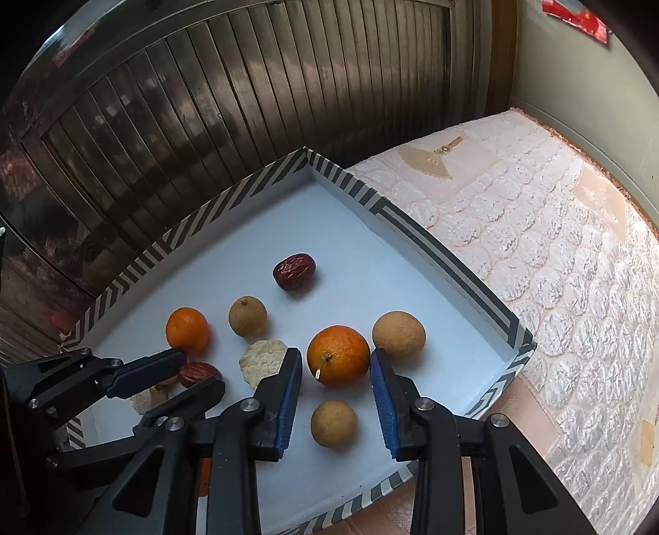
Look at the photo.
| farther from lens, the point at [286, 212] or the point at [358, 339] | The point at [286, 212] |
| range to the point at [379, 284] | 16cm |
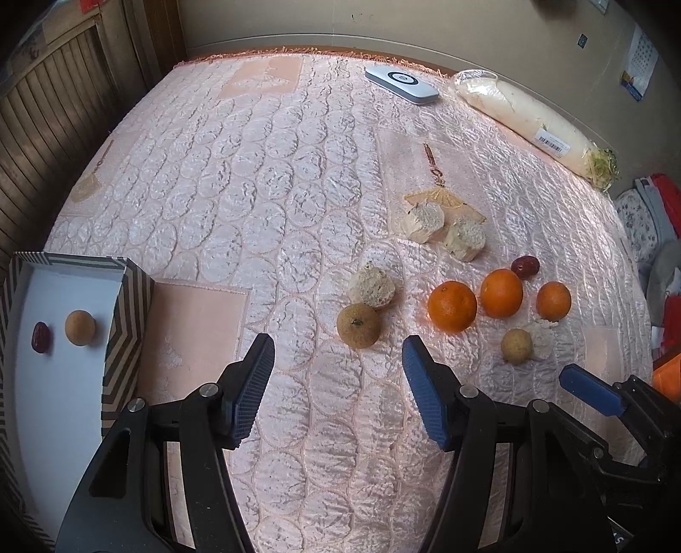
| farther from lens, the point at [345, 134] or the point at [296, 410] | The point at [345, 134] |
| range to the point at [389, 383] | 15cm |
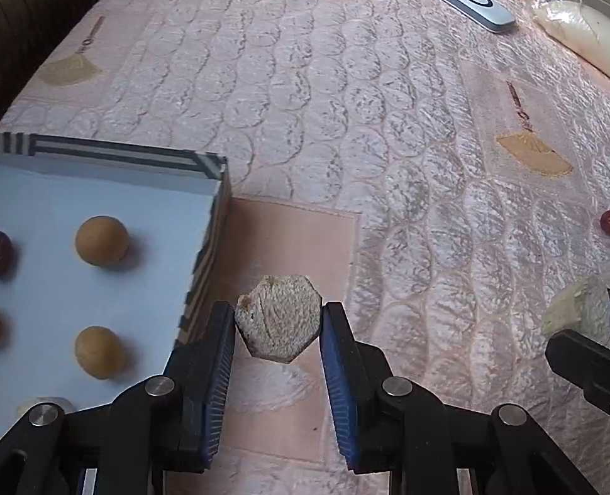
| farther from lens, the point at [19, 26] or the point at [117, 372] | The point at [19, 26] |
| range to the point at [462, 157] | 25cm |
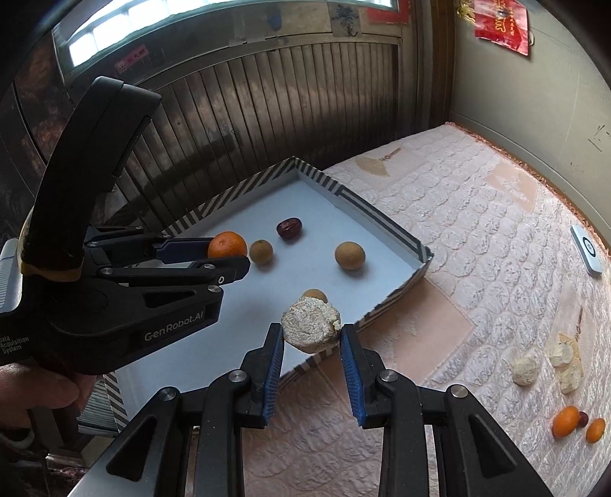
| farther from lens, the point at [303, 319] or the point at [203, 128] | The point at [203, 128] |
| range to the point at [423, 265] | 18cm |
